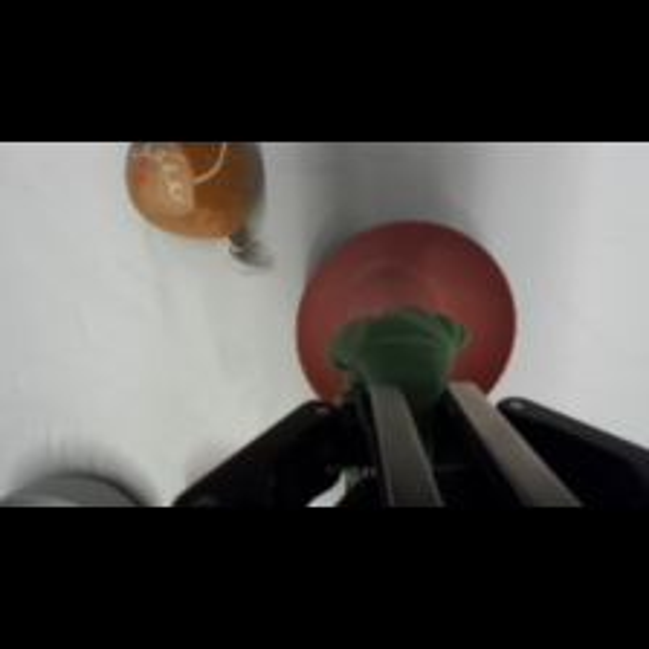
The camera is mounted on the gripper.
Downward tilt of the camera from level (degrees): 78 deg
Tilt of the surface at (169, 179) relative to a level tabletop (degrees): 8 deg
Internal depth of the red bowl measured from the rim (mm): 51 mm
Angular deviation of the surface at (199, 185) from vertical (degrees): 67 deg
